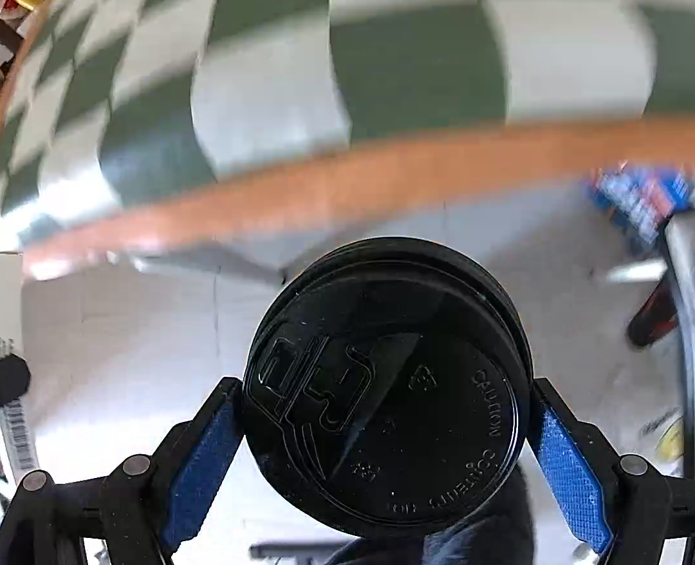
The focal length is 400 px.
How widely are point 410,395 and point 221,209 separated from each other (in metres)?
0.17

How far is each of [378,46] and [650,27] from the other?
13.5cm

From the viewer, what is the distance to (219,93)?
0.17 metres

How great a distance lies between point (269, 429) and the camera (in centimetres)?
10.1

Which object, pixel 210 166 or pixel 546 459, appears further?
pixel 210 166

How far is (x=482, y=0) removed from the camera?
13.9 centimetres

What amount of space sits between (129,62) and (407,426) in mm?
258

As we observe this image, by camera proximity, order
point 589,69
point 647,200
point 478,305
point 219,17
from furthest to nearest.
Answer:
point 647,200 → point 219,17 → point 589,69 → point 478,305

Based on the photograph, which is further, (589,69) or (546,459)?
(589,69)

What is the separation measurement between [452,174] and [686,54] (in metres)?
0.14

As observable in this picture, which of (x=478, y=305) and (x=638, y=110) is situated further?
(x=638, y=110)

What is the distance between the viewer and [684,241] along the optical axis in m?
0.34

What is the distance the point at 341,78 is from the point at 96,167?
0.16 m

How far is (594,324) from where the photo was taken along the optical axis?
0.74m

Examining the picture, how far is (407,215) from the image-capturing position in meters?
0.88

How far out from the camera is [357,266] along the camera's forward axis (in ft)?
0.33

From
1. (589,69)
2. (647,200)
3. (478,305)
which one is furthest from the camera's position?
(647,200)

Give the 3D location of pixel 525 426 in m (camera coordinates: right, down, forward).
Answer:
(0.045, 0.037, 0.089)

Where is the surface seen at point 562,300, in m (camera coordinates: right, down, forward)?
(0.464, 0.041, 0.766)

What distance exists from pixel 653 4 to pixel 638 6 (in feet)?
0.04

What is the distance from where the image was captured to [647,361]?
0.69 metres

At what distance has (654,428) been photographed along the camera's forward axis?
583 mm

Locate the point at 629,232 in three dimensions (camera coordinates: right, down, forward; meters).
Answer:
(0.597, -0.105, 0.681)
